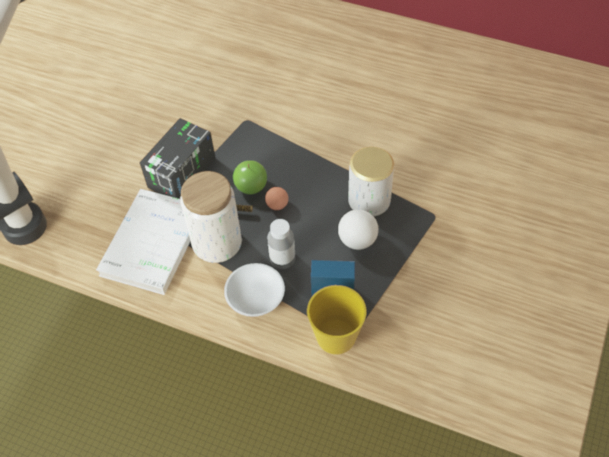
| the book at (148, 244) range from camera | 1.34 m. |
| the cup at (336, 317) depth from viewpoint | 1.27 m. |
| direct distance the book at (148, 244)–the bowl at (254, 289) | 0.20 m. |
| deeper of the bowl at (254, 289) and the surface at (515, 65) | The surface at (515, 65). |
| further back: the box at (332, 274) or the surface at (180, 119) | The surface at (180, 119). |
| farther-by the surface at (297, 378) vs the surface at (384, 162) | 0.79 m. |
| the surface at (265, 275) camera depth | 1.31 m. |
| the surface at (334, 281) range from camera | 1.23 m. |
